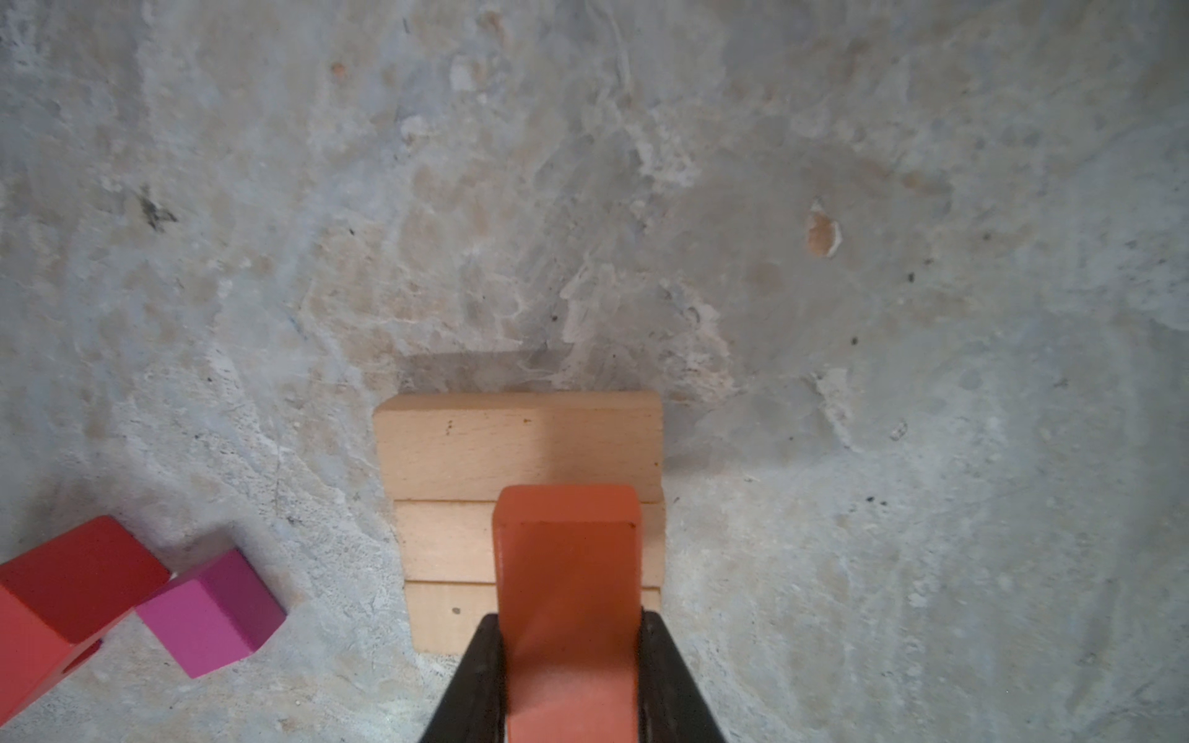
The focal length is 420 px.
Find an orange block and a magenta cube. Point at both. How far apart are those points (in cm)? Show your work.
Orange block: at (563, 530), depth ≈ 8.1 cm
Magenta cube: at (212, 615), depth ≈ 13.1 cm
Offset in the image plane ≈ 11.8 cm
Depth offset = 13.1 - 8.1 = 5.0 cm
Straight-line distance = √(offset in the image plane² + depth offset²) = √(11.8² + 5.0²) = 12.8 cm
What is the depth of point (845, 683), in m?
0.136
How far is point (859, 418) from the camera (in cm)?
11.3
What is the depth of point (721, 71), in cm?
9.5
